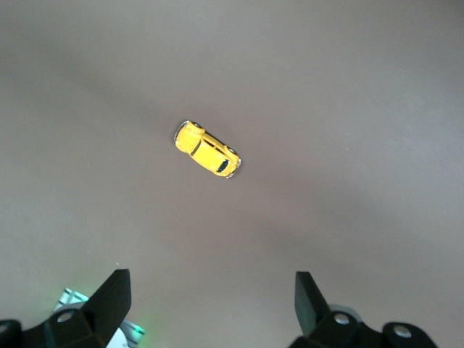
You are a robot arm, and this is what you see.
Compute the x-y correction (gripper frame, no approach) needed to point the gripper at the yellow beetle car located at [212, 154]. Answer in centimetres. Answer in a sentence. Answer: Move the gripper 2.0 cm to the left and 6.1 cm up.
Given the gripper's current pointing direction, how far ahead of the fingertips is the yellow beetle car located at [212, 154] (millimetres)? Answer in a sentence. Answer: Moving straight along its axis, the tool tip reaches the level of the yellow beetle car located at [212, 154] after 271 mm.
